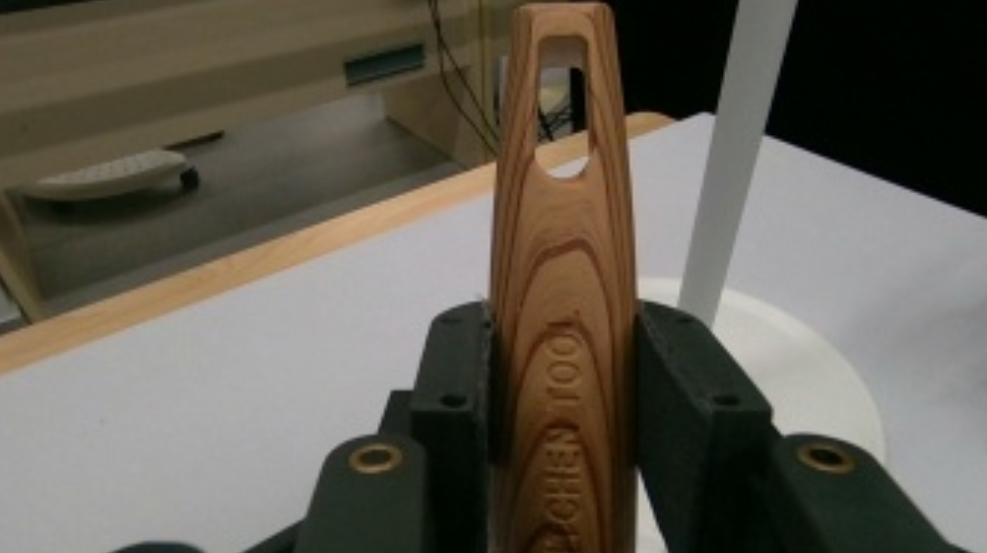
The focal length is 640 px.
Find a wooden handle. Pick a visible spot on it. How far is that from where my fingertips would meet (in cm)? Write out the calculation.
Where the fingertips would meet: pixel (548, 362), depth ≈ 11.4 cm
Wooden handle: pixel (565, 279), depth ≈ 9.5 cm
Ahead = object depth − fingertip depth = 9.5 − 11.4 = -1.9 cm
Right of the fingertips ≈ 0.1 cm
Down from the fingertips ≈ -1.3 cm
Distance = √(ahead² + right² + down²) = √((-1.9)² + 0.1² + (-1.3)²) = 2.3 cm
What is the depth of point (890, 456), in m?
0.328
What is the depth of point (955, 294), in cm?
42.5
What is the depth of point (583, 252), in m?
0.096
